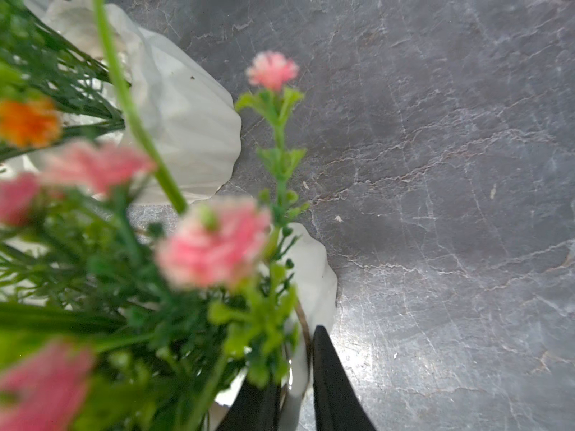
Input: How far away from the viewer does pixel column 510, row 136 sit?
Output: About 12.5 centimeters.
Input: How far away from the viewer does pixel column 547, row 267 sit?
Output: About 12.2 centimeters.
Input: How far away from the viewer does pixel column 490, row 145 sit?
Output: About 12.8 centimeters.
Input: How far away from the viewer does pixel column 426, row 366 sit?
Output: About 14.2 centimeters.
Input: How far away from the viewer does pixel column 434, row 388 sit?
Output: About 14.1 centimeters.
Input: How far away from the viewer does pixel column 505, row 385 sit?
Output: About 13.0 centimeters.
